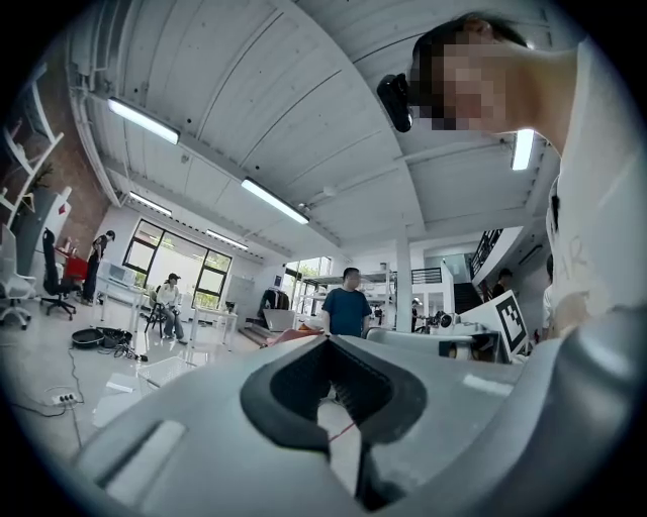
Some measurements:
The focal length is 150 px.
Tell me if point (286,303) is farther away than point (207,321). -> Yes.
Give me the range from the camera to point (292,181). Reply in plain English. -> 2.12 m, roughly.
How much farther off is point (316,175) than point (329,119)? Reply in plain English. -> 0.74 m.
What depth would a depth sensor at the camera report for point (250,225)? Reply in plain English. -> Maybe 3.57 m.
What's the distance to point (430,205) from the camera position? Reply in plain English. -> Looks like 2.13 m.
